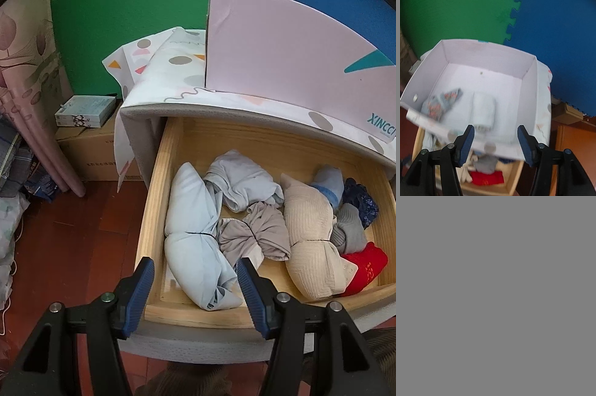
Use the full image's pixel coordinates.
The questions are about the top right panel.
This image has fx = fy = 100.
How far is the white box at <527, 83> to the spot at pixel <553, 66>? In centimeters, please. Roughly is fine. 26 cm
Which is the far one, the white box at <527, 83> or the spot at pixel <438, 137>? the spot at pixel <438, 137>
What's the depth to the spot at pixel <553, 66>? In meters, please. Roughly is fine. 0.40 m
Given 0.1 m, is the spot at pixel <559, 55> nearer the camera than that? no
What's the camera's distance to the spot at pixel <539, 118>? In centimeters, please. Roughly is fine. 28 cm
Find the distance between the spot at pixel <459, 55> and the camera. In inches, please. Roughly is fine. 11 in
